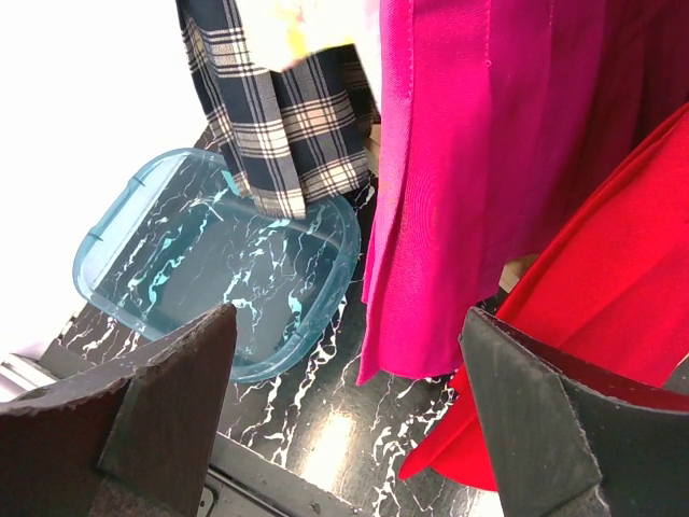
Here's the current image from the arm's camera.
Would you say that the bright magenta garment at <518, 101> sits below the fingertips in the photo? No.
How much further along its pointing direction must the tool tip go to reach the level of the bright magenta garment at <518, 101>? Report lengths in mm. Estimated 125 millimeters.
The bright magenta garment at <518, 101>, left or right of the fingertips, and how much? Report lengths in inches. I'd say 3.6 inches to the right.
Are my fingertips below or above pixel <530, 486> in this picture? The fingertips appear above pixel <530, 486> in the picture.
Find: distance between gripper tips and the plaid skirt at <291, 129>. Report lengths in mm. 280 millimeters from the fingertips.
